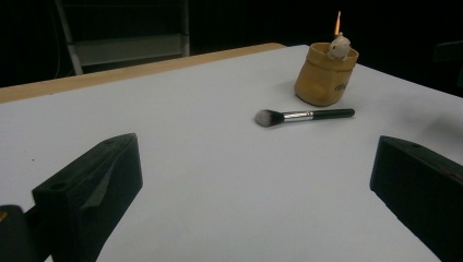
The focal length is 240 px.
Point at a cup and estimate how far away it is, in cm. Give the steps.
Location: (323, 78)
Opposite edges: (303, 65), (347, 82)
Size in the image = √((347 - 303)² + (82 - 65)²) = 47 px
Real size ≈ 7.0 cm
Depth = focal length · real size / size in the image = 240 · 7.0 / 47 = 35.7 cm
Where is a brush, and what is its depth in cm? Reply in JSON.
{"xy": [269, 118], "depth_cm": 30.3}
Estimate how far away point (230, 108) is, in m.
0.340
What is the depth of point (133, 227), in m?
0.180
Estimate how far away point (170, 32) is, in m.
1.678
